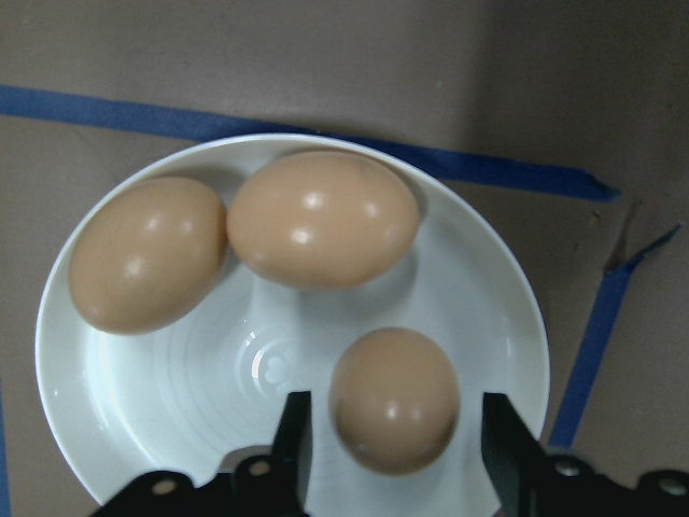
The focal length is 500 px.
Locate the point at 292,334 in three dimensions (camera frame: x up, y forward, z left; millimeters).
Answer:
(-30, 197, 22)

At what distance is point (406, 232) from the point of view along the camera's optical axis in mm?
155

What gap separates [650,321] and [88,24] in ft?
0.762

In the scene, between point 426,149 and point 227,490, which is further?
point 426,149

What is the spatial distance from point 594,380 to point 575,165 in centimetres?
8.9

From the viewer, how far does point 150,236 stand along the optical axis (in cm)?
15.1

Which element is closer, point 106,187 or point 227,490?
point 227,490

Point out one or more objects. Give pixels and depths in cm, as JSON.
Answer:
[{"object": "white plate", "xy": [216, 377], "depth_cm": 20.4}]

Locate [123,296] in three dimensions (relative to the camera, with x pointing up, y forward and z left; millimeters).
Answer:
(-12, 153, 69)

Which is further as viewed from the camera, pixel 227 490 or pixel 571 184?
pixel 571 184

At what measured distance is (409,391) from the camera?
16.3 centimetres

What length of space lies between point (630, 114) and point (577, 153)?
0.069ft

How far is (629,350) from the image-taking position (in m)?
0.198

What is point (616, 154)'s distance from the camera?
17.6cm

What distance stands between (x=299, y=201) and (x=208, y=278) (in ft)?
0.142

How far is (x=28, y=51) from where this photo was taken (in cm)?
17.2

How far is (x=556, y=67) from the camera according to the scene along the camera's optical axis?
0.550ft

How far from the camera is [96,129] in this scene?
0.589 feet
